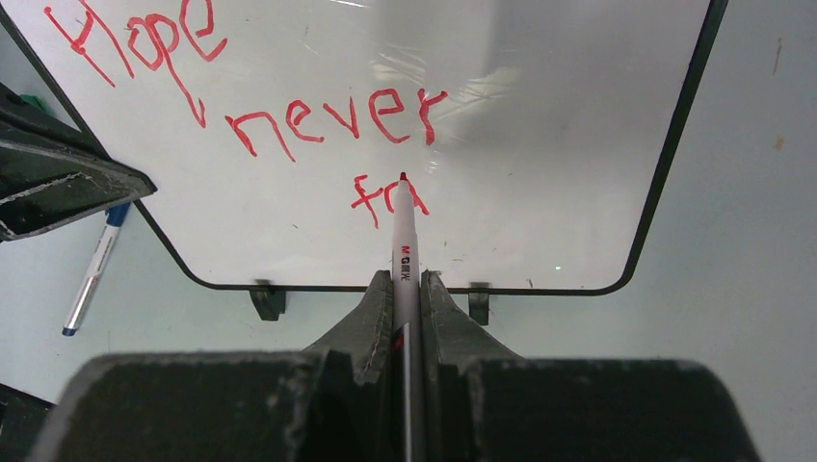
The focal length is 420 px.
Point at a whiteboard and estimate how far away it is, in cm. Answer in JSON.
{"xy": [274, 103], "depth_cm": 20.2}
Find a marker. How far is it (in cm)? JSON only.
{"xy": [109, 241], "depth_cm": 34.5}
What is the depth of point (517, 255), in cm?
25.3
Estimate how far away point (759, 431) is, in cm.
25.7
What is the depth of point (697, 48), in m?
0.16
